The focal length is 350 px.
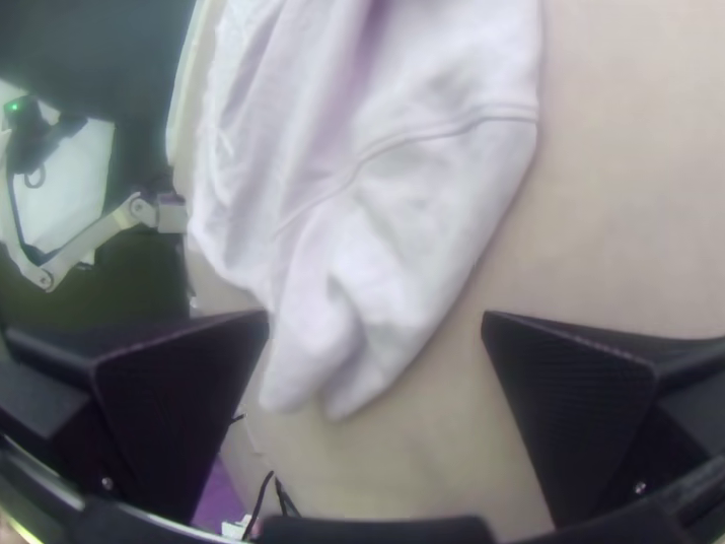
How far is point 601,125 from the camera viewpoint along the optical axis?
77mm

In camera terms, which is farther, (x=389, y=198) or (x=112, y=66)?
(x=112, y=66)

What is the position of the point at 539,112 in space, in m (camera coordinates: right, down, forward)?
(0.057, -0.050, 0.092)

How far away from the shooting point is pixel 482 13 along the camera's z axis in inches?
3.94

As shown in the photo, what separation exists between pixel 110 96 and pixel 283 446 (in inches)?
58.17

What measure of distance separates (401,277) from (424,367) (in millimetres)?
42

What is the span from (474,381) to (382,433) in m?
0.074

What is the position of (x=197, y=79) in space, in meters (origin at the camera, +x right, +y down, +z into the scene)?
(-0.336, -0.369, 0.558)

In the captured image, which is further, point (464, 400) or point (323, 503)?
point (323, 503)

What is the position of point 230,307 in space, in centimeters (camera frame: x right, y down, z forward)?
(-15.0, 4.2, 37.7)

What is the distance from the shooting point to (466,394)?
0.129 meters

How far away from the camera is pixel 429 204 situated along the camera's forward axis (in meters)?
0.129

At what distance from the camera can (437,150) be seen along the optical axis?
0.409 ft

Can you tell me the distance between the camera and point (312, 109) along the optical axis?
16.0 cm

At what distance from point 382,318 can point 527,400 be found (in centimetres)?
7.3

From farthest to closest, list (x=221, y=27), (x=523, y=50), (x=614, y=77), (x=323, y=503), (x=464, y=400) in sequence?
(x=221, y=27) → (x=323, y=503) → (x=464, y=400) → (x=523, y=50) → (x=614, y=77)

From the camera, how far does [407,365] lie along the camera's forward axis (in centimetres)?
15.2

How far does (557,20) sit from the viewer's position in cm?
7.8

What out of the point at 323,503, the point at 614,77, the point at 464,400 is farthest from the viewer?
the point at 323,503

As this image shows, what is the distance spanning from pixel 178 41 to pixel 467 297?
5.559ft

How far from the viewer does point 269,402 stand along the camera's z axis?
169mm

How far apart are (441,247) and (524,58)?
0.247ft

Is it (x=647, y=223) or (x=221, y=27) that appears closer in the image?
(x=647, y=223)
